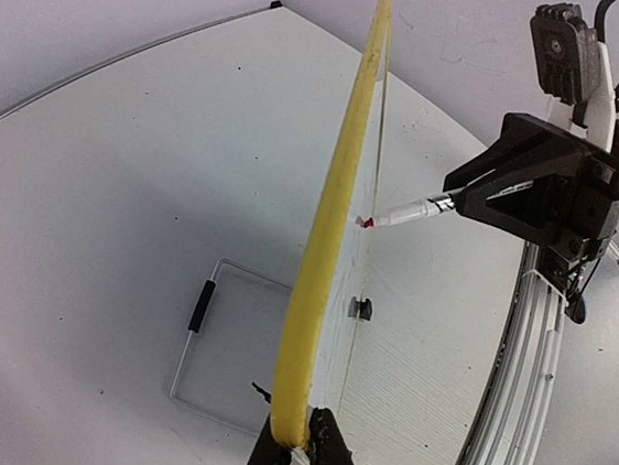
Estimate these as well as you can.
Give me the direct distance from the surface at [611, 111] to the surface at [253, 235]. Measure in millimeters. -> About 357 mm
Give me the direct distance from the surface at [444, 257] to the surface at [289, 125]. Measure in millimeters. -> About 294 mm
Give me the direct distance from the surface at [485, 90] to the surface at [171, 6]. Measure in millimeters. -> About 641 mm
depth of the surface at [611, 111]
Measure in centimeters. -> About 16.5 cm
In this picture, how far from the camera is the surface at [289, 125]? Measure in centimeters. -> About 54.1 cm
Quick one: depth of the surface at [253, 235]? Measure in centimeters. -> About 41.7 cm
